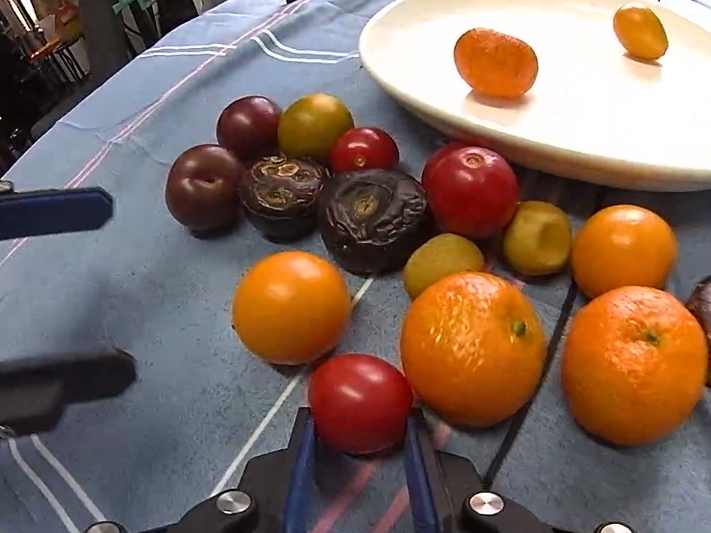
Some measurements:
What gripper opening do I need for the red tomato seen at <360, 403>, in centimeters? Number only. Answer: 2.9
